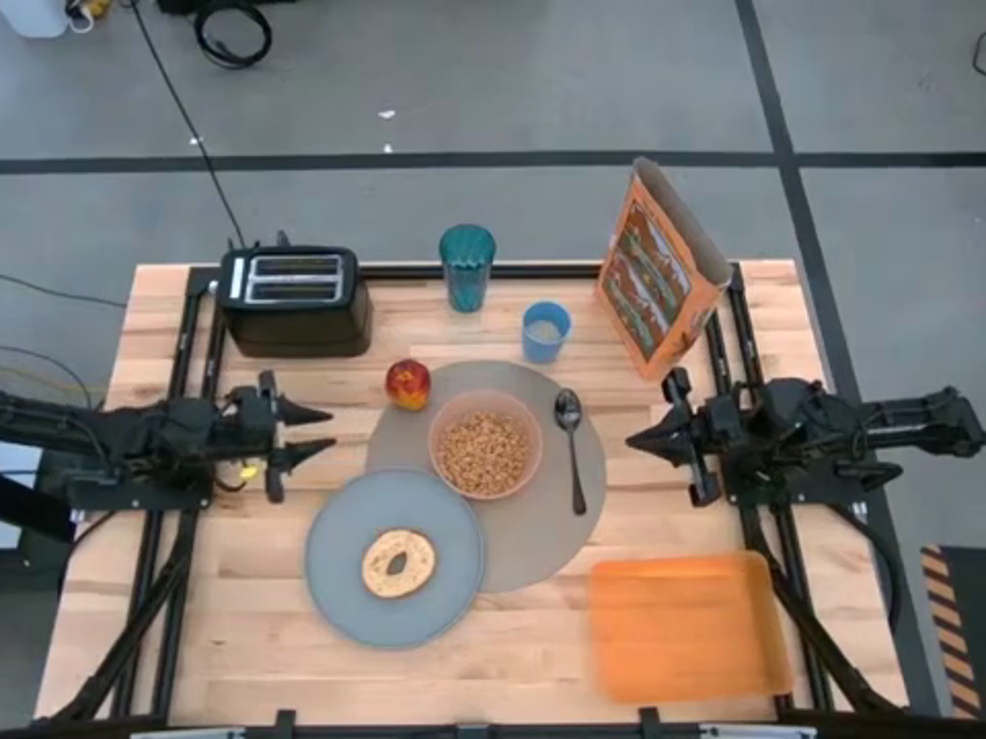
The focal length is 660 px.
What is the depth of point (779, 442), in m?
0.86
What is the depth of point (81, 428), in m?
0.83
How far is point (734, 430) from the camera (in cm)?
78.7
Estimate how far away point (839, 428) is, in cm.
85.4
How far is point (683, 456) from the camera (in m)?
0.84
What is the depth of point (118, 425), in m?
0.85
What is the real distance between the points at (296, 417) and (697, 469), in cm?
54.6
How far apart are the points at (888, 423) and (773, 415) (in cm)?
19.4
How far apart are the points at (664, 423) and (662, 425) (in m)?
0.004
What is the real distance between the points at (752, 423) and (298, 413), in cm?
60.8
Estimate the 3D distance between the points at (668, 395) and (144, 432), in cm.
70.8
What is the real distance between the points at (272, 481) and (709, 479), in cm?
55.3
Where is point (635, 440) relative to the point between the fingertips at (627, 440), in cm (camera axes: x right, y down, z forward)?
0.9, -0.1, -0.6
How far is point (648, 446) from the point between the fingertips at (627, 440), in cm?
2.7
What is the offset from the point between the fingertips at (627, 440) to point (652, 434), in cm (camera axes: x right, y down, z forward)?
3.2, -0.8, 0.0
